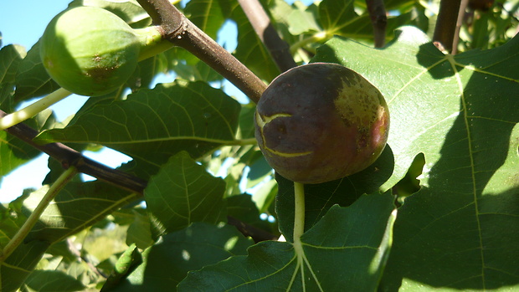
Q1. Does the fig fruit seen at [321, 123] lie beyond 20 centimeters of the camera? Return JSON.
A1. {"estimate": true}

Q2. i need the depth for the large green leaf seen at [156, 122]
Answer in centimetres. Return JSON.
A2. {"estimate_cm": 43.7}

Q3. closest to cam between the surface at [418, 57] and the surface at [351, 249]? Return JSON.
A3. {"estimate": "surface at [351, 249]"}

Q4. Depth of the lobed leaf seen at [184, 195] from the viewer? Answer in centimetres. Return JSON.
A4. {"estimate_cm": 42.6}

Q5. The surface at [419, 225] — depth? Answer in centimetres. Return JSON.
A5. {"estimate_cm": 34.7}

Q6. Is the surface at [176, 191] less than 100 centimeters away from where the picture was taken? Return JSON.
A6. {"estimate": true}

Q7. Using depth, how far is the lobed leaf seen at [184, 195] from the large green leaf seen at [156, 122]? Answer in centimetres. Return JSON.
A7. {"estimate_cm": 4.2}

